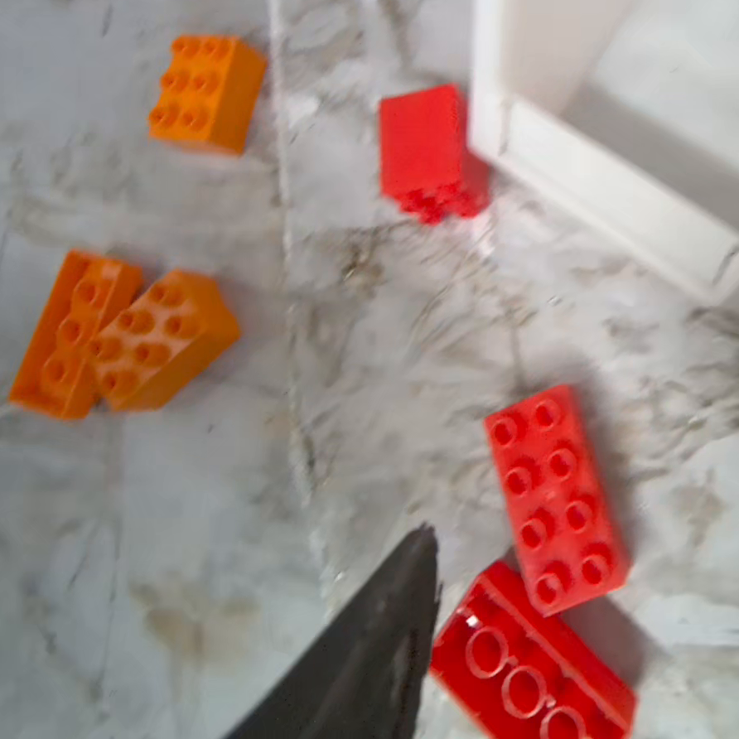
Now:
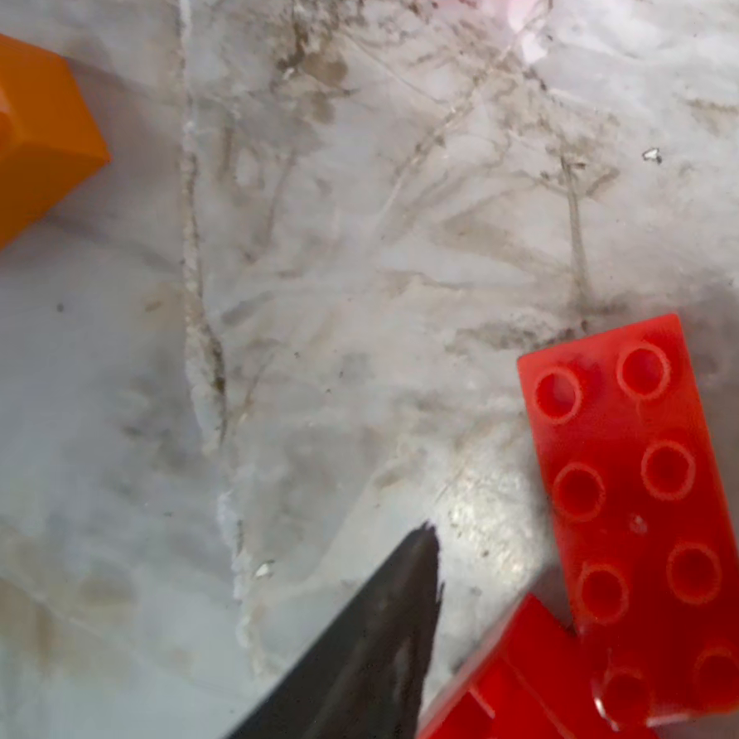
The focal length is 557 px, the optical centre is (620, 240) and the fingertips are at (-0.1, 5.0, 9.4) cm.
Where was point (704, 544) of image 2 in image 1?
[582, 500]
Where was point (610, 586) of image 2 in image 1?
[534, 532]
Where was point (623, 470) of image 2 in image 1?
[539, 468]
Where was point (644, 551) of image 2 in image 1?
[551, 509]
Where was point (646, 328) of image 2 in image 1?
[549, 392]
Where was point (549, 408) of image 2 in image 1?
[500, 441]
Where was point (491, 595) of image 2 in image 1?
[477, 568]
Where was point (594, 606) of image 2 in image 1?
[527, 544]
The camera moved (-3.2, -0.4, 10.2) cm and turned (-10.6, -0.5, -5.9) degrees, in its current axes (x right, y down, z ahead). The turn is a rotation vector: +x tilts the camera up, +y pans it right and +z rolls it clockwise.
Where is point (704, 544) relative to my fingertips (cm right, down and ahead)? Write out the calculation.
In image 1: (582, 500)
Lens distortion: small
With the camera's turn undone = (582, 500) rotated by (10.6, 0.5, 5.9) degrees = (569, 379)
Disparity in y = 379 - 544 = -165 px
Pixels from centre = 379 - 240 = 139 px
Depth = (focal length * move down - pixels from centre * move ahead) / disparity = (557 * (-0.4) - 139 * 10.2) / (-165) = (-222.8 - 1417.8) / (-165) = -1640.6 / (-165) = 9.9 cm
Right of the camera ≈ 1.5 cm
Down from the camera ≈ 5.1 cm
Offset = (right, down, depth) - fingertips = (1.5, 5.1, 9.9) - (-0.1, 5.0, 9.4) = (1.6, 0.1, 0.5) cm
Would the fingertips close on that exact spot? yes
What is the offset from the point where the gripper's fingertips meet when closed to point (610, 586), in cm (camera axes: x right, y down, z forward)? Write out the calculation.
In image 1: (534, 532)
Lens distortion: small
With the camera's turn undone = (534, 532) rotated by (10.6, 0.5, 5.9) degrees = (523, 402)
Disparity in y = 402 - 586 = -184 px
Pixels from centre = 402 - 240 = 162 px
Depth = (focal length * move down - pixels from centre * move ahead) / disparity = (557 * (-0.4) - 162 * 10.2) / (-184) = (-222.8 - 1652.4) / (-184) = -1875.2 / (-184) = 10.2 cm
Right of the camera ≈ -0.2 cm
Down from the camera ≈ 5.9 cm
Offset = (right, down, depth) - fingertips = (-0.2, 5.9, 10.2) - (-0.1, 5.0, 9.4) = (-0.1, 0.9, 0.8) cm
Would the fingertips close on that exact spot? maybe
